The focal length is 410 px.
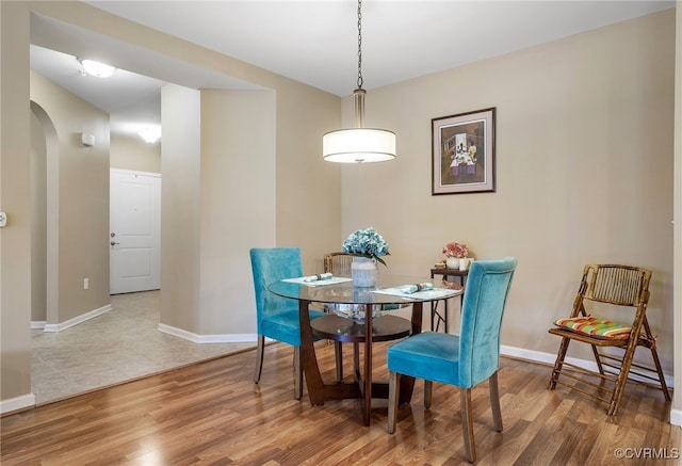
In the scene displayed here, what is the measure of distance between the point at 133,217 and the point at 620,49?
7.01 meters

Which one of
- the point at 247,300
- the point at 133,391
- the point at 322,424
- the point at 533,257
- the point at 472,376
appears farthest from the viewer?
the point at 247,300

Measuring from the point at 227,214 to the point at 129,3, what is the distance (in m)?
1.85

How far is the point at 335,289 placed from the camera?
2496mm

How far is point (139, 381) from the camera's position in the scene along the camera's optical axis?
116 inches

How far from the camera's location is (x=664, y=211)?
111 inches

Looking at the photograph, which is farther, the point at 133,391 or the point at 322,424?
the point at 133,391

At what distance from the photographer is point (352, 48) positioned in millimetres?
3410

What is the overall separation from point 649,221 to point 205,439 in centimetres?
318

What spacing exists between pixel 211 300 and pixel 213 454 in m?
2.10

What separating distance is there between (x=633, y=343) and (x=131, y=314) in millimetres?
5250

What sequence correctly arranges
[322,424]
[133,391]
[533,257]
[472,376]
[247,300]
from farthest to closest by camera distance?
[247,300], [533,257], [133,391], [322,424], [472,376]

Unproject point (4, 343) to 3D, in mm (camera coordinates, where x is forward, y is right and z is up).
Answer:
(2367, -1951, -643)

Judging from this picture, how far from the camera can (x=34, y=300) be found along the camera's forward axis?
449cm

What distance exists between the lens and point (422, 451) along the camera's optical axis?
2010 mm

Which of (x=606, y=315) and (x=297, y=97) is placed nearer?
(x=606, y=315)

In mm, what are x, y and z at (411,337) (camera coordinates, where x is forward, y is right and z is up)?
(2291, 398, -586)

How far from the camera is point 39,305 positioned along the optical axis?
14.7ft

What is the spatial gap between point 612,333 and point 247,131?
3.36 m

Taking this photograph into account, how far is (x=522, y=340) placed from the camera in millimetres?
3475

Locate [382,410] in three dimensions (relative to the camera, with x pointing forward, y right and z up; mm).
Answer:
(2465, 248, -1069)

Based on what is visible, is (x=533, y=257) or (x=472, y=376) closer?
(x=472, y=376)

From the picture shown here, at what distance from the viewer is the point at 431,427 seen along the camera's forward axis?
226 cm
